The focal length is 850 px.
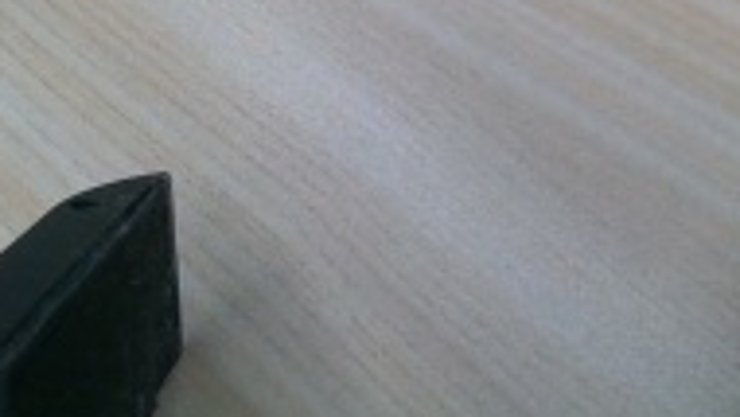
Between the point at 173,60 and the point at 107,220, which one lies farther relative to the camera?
the point at 173,60

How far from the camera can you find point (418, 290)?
0.352 feet

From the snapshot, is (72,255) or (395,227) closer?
(72,255)

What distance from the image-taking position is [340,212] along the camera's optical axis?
11.3 centimetres

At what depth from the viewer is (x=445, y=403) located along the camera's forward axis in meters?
0.101

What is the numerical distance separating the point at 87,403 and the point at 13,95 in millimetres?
68

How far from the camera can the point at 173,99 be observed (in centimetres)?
12.2

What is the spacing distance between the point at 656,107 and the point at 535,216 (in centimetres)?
2.5

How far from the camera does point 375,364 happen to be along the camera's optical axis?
4.08 inches

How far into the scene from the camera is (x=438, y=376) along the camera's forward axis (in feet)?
0.336

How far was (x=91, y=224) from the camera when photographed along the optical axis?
0.250 ft

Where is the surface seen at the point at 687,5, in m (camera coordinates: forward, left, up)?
(0.124, -0.048, 0.031)

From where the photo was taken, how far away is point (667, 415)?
0.099 m

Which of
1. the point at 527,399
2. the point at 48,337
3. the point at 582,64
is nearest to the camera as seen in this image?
the point at 48,337

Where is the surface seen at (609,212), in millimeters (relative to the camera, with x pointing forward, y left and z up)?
(110, -32, 0)

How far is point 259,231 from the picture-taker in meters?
0.112

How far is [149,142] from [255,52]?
0.066 feet

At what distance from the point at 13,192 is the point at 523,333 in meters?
0.070

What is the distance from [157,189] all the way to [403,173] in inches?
1.55

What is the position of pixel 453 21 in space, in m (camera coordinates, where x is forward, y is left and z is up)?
(0.125, -0.013, 0.028)

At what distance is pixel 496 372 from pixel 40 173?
6.6 centimetres

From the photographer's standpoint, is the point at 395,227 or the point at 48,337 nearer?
the point at 48,337

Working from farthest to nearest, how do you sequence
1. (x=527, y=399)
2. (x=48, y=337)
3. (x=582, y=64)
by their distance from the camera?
(x=582, y=64) → (x=527, y=399) → (x=48, y=337)
